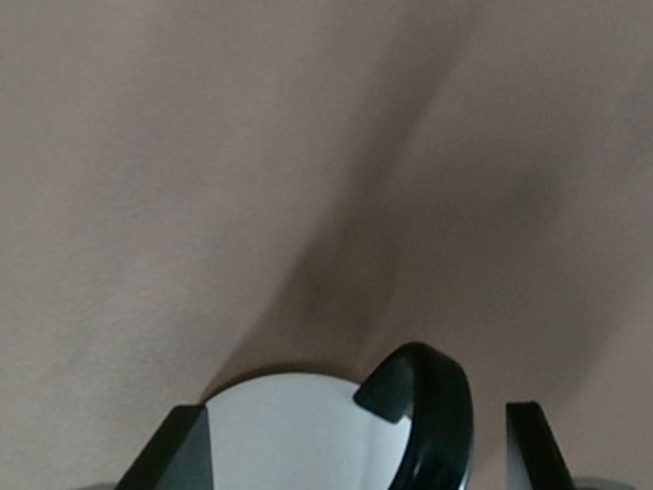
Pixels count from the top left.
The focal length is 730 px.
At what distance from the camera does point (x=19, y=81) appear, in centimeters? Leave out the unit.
20.2
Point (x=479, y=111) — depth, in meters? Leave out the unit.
0.191
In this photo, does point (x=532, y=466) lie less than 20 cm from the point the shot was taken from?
Yes
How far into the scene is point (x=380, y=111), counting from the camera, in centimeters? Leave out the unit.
19.4
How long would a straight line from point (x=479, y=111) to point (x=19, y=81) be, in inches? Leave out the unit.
4.9
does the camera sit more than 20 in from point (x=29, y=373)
No
